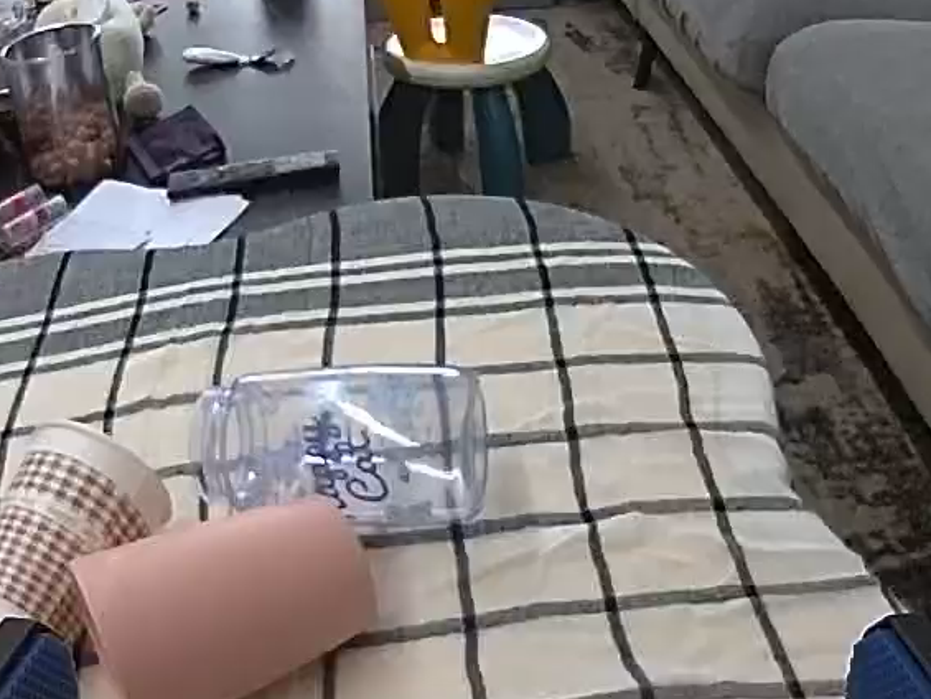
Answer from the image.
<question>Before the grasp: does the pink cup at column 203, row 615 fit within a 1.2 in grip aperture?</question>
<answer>No.</answer>
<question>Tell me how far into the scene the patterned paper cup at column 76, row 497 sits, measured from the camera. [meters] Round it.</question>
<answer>0.39</answer>
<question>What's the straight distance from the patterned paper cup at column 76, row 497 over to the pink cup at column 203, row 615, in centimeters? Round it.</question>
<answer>9</answer>
